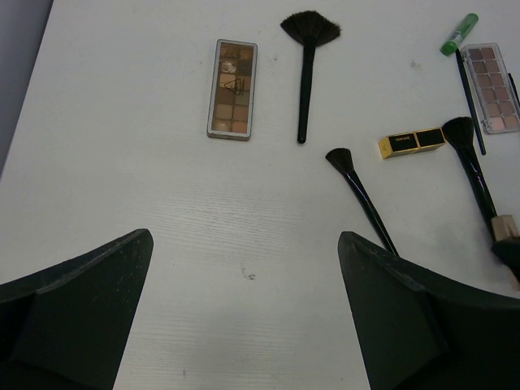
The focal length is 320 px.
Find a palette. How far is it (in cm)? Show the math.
Pixel: (236, 57)
Endpoints: (212, 88), (252, 92)
Apparent span = sqrt((252 - 212)^2 + (92 - 88)^2) = 40 px
Actual span: about 4.9 cm
Depth = focal length * actual span / apparent span = 320 * 4.9 / 40 = 39.2 cm
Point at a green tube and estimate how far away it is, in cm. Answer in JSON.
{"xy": [470, 20], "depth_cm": 42.7}
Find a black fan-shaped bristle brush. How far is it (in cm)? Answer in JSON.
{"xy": [307, 28], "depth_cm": 41.2}
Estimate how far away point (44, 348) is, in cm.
7.4
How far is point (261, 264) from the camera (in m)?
0.348
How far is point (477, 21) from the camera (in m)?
0.433
